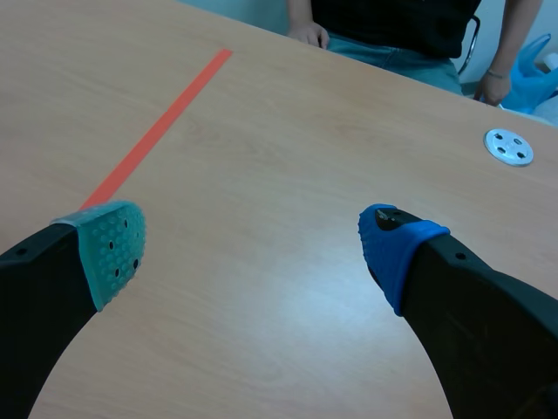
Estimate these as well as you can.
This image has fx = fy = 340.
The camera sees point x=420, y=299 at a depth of 0.094 metres.
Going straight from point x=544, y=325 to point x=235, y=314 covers 0.294 metres.
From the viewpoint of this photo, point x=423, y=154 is 0.488 metres away.
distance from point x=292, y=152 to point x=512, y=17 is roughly 0.732 metres
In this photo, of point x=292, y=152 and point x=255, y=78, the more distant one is point x=255, y=78.
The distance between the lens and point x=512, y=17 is 0.793 metres.
